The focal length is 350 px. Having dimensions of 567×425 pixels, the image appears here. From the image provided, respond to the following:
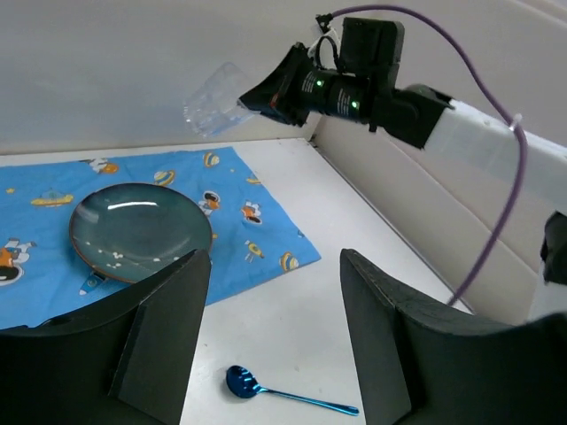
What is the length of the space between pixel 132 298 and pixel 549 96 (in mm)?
829

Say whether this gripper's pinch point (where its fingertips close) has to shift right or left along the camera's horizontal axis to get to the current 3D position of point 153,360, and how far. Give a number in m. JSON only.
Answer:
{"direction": "left", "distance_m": 0.028}

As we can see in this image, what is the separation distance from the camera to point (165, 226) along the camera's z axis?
594mm

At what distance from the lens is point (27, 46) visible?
49.5 centimetres

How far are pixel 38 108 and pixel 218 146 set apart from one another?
1.219 ft

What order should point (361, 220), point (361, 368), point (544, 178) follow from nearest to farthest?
point (361, 368) < point (544, 178) < point (361, 220)

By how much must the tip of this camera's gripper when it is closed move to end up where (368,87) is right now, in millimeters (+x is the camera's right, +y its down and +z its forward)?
(108, -178, 278)

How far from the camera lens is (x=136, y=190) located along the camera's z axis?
0.608m

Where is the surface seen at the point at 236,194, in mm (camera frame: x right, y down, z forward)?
(-105, -50, 743)

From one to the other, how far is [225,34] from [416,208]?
24.20 inches

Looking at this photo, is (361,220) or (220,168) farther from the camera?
(361,220)

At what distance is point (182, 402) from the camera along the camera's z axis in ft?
0.371

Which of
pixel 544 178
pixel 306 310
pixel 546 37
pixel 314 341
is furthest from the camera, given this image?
pixel 546 37

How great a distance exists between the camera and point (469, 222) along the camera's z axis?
81.5 cm

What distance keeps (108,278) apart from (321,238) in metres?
0.423

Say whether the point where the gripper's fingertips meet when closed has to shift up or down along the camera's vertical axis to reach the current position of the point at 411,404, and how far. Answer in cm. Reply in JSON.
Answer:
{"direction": "down", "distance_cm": 2.2}

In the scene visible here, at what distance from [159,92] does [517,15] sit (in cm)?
71.5

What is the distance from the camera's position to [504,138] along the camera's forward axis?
37.4cm

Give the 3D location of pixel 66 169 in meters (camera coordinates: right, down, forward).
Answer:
(-0.389, -0.085, 0.607)

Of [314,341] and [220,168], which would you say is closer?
[314,341]

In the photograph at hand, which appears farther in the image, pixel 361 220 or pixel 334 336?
pixel 361 220

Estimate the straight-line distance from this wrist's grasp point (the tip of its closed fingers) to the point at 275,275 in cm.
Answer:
48.7

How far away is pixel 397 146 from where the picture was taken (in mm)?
909

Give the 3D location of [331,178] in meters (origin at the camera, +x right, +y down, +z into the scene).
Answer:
(0.125, -0.108, 0.956)

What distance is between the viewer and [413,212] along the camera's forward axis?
0.912m

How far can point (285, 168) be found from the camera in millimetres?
897

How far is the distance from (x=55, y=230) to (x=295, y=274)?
0.398m
